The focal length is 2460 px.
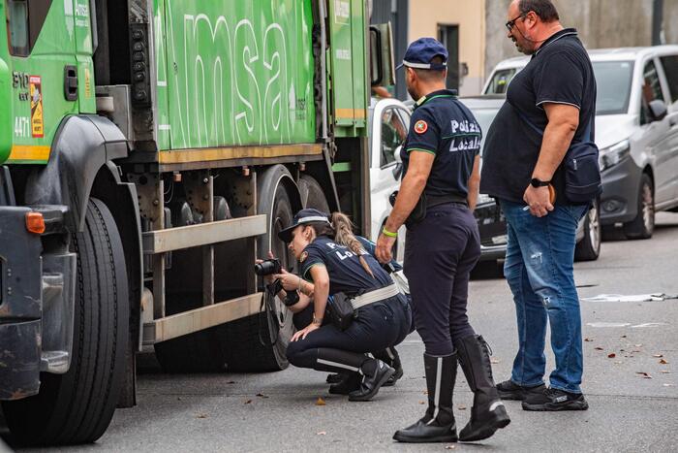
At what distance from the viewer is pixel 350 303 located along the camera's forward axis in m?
12.6

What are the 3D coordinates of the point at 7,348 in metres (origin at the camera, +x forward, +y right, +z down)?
(9.20, -1.24, 0.46)

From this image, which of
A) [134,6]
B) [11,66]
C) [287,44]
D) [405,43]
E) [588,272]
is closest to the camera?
[11,66]

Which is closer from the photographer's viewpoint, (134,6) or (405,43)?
(134,6)

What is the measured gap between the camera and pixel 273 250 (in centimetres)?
1433

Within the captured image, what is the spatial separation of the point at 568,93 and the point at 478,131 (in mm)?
849

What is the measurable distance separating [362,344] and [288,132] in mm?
2506

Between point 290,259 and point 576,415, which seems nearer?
point 576,415

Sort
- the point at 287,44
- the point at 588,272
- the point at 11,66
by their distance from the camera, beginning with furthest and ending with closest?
1. the point at 588,272
2. the point at 287,44
3. the point at 11,66

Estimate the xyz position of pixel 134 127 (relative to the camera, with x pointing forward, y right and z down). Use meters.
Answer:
(11.37, -0.95, -0.46)

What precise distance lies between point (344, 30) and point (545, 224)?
5040mm

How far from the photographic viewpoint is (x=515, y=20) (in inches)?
466

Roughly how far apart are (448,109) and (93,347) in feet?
6.02

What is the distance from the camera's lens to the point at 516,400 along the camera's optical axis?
12.1 metres

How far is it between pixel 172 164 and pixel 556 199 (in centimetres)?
183

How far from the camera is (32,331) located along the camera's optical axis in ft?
30.4

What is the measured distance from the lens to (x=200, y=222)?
41.5ft

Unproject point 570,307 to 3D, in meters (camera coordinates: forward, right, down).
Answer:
(11.64, 1.10, 0.38)

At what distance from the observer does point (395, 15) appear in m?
46.0

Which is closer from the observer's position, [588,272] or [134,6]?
[134,6]

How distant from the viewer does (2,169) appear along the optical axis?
9.29 metres

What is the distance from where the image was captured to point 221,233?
498 inches

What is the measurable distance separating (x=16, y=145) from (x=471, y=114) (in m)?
2.33
